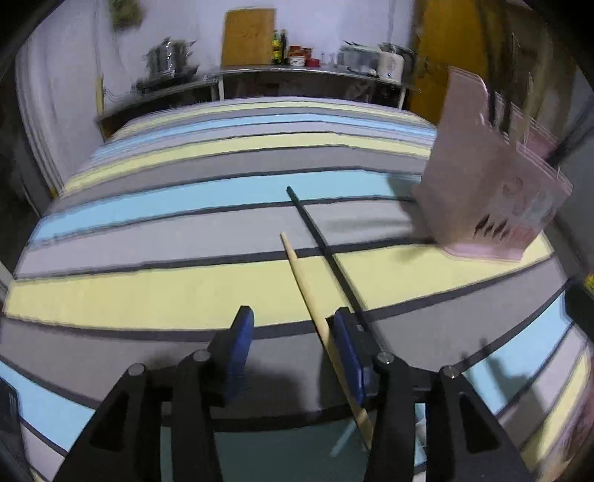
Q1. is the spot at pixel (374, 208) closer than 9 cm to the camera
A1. no

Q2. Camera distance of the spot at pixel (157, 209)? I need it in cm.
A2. 17.7

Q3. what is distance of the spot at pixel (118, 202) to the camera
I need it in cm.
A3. 18.4

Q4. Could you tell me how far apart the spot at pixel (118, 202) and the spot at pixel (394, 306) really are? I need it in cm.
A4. 26.6

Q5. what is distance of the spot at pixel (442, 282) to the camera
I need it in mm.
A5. 139

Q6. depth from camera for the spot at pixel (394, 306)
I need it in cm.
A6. 12.8

